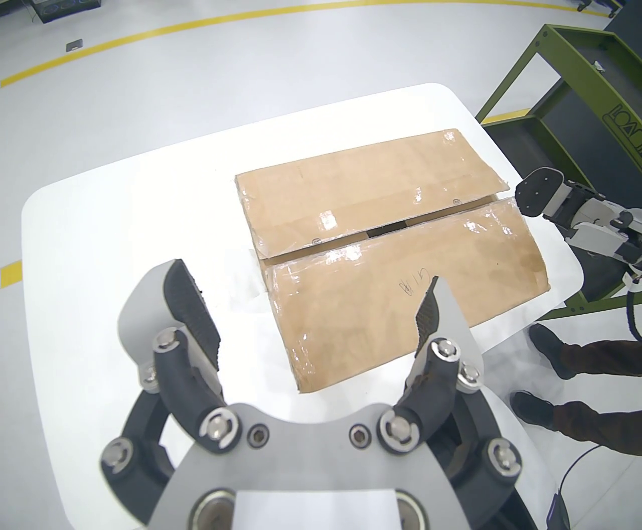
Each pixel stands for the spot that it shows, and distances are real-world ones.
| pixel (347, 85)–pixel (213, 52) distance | 89.3 cm |
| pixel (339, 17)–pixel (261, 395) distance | 257.8 cm |
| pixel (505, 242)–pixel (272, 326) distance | 33.1 cm |
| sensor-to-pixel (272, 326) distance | 37.9 cm |
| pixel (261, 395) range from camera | 34.6 cm |
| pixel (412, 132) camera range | 53.2 cm |
